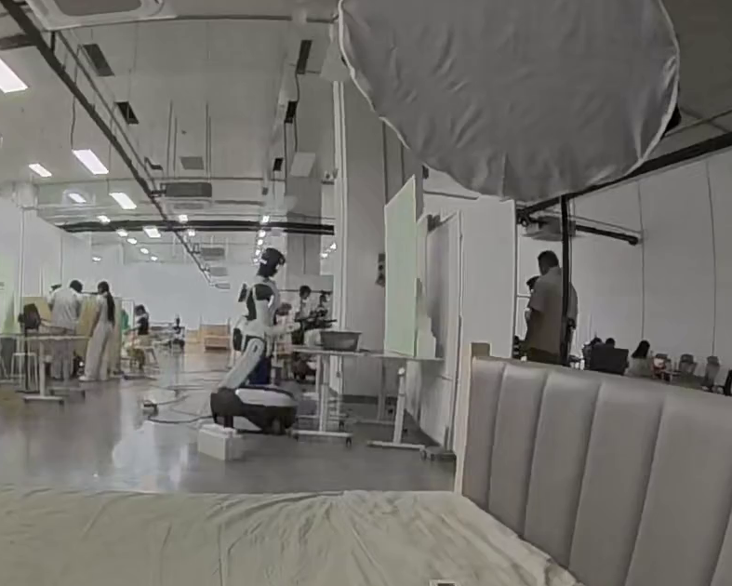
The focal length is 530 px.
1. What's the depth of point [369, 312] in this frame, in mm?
About 6359 mm
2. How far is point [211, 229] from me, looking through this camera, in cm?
About 775.3 cm
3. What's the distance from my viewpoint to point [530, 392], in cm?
About 105.3 cm
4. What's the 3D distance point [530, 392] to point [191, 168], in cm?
About 817.1 cm
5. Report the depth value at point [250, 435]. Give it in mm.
About 4083 mm
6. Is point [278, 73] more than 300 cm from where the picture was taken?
Yes
